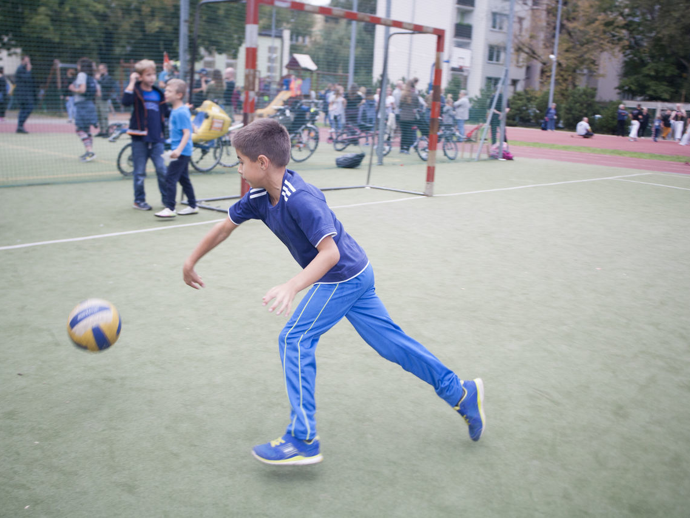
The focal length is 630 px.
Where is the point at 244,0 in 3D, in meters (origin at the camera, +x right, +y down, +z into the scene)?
(-1.39, -3.57, 8.63)

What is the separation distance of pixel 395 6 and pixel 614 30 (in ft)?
57.5

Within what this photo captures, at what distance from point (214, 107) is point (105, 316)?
8945 mm

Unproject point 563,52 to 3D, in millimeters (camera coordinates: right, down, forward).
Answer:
(16824, -15901, 48839)

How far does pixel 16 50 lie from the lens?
1660 centimetres

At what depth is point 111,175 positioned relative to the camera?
11.9 meters

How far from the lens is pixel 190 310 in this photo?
4.83m

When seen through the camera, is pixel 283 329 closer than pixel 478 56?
Yes

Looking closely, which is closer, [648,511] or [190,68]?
[648,511]

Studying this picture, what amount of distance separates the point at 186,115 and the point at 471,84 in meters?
15.6

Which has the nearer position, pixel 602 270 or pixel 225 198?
pixel 602 270

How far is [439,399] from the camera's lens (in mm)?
3616

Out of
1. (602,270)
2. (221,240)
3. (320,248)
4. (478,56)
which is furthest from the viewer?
(478,56)

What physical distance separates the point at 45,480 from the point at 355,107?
14540 mm

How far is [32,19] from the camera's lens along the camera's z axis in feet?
59.3

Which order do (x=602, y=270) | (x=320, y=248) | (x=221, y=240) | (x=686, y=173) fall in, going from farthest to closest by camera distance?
(x=686, y=173) → (x=602, y=270) → (x=221, y=240) → (x=320, y=248)

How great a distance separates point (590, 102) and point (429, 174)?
1433 inches

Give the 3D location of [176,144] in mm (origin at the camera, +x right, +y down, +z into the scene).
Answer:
(-2336, -1579, 8640)

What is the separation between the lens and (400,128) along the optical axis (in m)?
17.1

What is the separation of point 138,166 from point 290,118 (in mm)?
6310

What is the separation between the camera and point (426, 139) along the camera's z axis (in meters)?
17.0

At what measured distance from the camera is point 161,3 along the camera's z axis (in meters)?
20.3

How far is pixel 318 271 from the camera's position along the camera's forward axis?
2.53 metres
